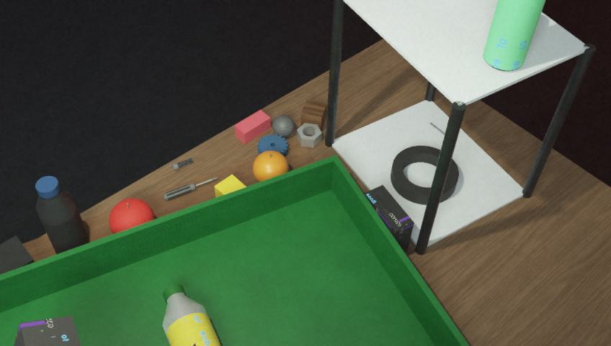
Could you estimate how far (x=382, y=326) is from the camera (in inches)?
37.87

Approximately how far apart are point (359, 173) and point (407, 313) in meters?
0.27

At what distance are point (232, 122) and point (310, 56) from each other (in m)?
0.41

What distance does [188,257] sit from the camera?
3.382 ft

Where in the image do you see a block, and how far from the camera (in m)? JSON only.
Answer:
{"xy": [252, 127], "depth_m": 1.183}

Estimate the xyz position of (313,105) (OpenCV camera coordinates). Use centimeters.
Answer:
(1.5, -12.0, 120.5)

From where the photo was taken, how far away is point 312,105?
3.954 ft

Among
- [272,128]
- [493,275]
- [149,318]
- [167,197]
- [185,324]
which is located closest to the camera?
[185,324]

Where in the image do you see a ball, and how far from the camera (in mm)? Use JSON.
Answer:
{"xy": [283, 125], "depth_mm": 1175}

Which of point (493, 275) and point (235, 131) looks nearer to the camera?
point (493, 275)

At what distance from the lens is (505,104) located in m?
2.19

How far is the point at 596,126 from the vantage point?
2135 mm

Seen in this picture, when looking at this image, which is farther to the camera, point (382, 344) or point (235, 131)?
point (235, 131)

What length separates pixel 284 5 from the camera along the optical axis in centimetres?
251.7

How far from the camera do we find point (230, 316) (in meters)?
0.97

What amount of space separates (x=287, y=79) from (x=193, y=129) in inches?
14.71

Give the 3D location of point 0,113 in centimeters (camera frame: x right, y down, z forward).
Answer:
(-95.7, -18.6, 211.4)

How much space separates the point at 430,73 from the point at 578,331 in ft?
1.44

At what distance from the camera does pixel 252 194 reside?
103.7 cm
